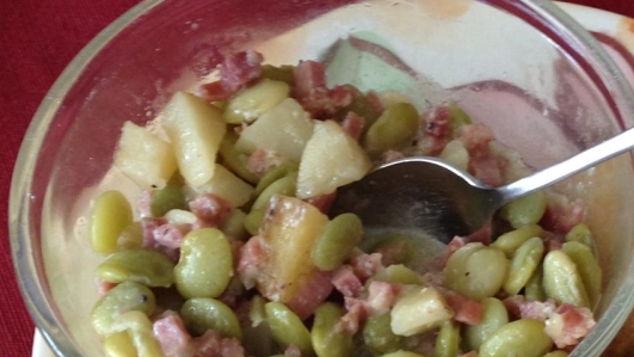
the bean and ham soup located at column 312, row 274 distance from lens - 0.304 m.
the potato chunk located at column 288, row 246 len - 0.023 m.
